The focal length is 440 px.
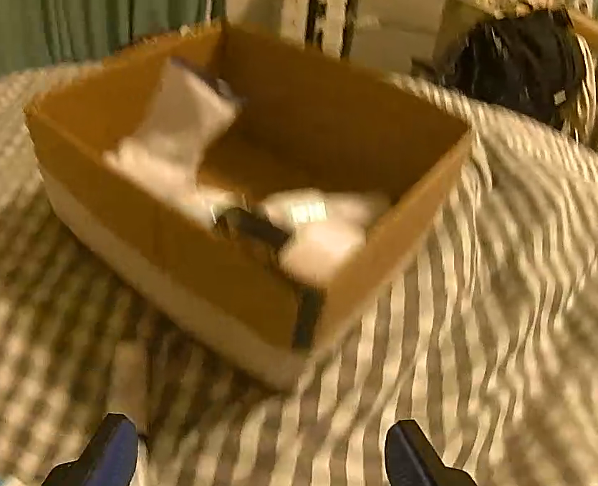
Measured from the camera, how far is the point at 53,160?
235mm

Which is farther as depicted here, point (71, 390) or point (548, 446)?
point (71, 390)

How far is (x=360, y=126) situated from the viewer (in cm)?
32.7

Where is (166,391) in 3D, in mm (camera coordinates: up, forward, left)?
(-85, 237, 77)

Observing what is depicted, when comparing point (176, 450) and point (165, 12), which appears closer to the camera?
point (176, 450)

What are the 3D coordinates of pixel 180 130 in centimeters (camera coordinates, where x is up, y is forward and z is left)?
(7.5, 27.8, 7.7)

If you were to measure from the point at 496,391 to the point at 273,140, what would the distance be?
0.268 meters

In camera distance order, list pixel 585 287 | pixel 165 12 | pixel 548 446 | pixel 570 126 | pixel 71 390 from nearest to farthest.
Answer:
pixel 548 446 < pixel 71 390 < pixel 585 287 < pixel 570 126 < pixel 165 12

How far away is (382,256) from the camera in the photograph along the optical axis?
217 mm

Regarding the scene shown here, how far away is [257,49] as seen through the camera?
340 millimetres

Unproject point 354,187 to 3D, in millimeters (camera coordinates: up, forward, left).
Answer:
(45, 356, -45)

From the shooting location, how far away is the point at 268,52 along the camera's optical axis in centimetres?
33.6

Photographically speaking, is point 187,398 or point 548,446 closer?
point 548,446

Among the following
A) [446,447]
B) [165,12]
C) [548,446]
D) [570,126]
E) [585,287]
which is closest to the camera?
[548,446]

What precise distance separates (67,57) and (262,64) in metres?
2.194

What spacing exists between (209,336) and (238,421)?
0.164 ft

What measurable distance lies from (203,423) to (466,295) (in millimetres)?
203

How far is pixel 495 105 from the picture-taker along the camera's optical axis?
1.265 m

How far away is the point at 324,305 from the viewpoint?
17.3 cm

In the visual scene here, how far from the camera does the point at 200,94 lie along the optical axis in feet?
0.891

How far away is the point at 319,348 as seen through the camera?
0.213 metres

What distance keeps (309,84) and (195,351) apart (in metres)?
0.217

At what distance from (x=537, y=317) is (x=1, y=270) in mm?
384
